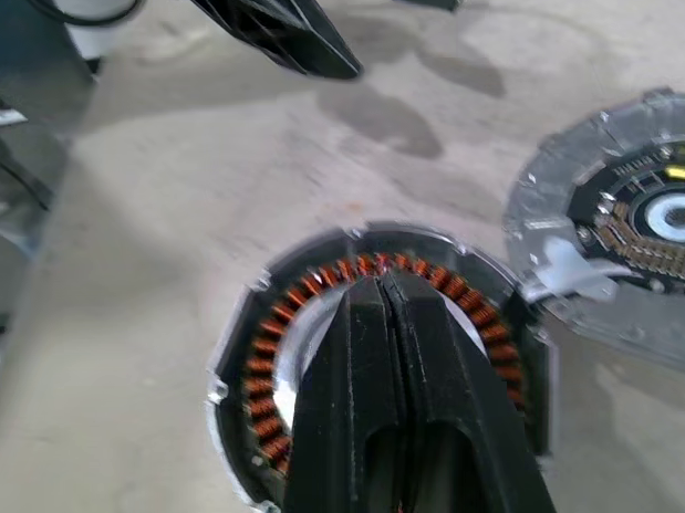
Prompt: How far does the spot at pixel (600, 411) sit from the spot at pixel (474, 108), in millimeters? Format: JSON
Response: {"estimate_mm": 143}

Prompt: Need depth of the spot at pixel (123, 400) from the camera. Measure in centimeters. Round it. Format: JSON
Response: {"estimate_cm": 15}

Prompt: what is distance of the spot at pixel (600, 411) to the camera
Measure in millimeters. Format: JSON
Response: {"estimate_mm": 123}

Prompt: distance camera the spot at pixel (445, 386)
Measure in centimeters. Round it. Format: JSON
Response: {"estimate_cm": 6}

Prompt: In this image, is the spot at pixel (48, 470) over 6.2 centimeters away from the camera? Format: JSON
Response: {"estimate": true}

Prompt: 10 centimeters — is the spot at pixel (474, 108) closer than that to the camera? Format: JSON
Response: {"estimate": false}

